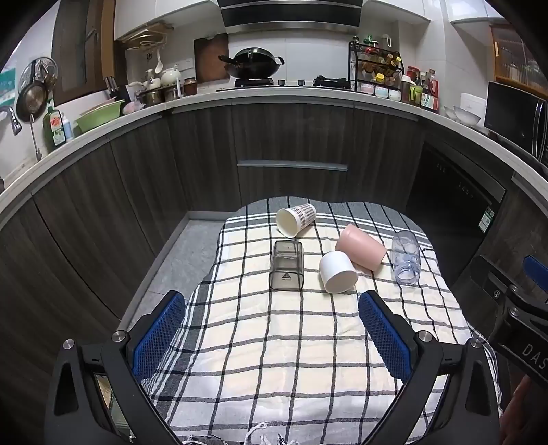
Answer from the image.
1. Please compare the pink cup at (361, 252) and the surface at (310, 70) and say which is nearer to the camera.
the pink cup at (361, 252)
2. Looking at this photo, what's the depth of the smoky square cup at (286, 270), in inches?
17.5 inches
3. How far back from the lens is the wok at (252, 63), in inches?
33.9 inches
4. Which object, the checked cloth at (274, 359) or the floor at (178, 260), has more distance to the camera?
the floor
5. If I drew a straight line from the wok at (252, 63) to the smoky square cup at (286, 270), how long would it be, in inches?
42.5 inches
6. If I'm looking through this camera, how far away is the patterned paper cup at (295, 219), in inches?
19.4 inches
7. For this photo, is the surface at (94, 231) or the white cup at (338, 276) closer to the camera?
the white cup at (338, 276)
8. Please tell me whether the surface at (270, 117) or the surface at (336, 341) is farther from the camera.
the surface at (270, 117)
